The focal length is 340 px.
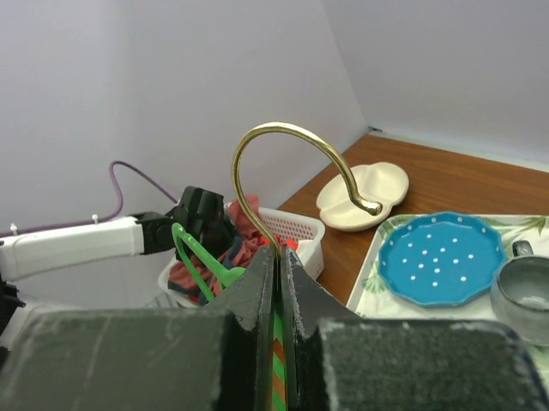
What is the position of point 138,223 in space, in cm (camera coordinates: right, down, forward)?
(-22.0, 1.9, 51.9)

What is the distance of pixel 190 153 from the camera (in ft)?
2.636

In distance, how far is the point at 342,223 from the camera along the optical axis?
2.389 feet

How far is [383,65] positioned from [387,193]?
32.6cm

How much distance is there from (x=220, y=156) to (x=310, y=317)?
803 millimetres

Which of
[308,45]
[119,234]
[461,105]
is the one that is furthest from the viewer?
[308,45]

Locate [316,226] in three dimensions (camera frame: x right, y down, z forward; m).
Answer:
(0.068, 0.030, 0.648)

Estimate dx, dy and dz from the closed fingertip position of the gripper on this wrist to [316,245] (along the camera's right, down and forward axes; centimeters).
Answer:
(6.5, 4.4, 45.3)

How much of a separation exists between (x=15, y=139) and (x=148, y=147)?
0.239 meters

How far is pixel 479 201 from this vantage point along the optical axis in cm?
62.7

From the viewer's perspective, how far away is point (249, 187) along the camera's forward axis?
2.995ft

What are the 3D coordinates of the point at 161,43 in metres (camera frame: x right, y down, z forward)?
(-0.249, -0.350, 0.697)

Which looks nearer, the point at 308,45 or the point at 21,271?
the point at 21,271

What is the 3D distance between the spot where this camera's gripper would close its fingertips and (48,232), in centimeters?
44.5

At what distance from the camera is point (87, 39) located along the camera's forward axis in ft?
2.082

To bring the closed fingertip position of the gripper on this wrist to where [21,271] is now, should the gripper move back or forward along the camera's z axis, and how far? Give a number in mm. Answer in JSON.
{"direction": "forward", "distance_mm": 281}

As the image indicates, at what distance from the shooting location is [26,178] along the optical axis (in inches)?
25.87

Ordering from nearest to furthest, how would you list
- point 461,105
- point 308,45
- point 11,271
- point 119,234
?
point 11,271 < point 119,234 < point 461,105 < point 308,45

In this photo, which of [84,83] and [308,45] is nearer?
[84,83]

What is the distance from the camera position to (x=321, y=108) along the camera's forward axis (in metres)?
0.943

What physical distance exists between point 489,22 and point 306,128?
0.480 metres

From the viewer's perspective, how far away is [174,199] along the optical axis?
0.815 metres

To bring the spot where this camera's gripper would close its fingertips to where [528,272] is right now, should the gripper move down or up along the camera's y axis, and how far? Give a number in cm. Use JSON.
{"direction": "down", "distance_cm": 6.2}

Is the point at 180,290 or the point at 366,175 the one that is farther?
the point at 366,175

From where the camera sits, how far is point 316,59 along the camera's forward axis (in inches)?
34.80

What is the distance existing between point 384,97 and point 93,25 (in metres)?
0.681

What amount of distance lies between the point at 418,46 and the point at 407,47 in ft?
0.093
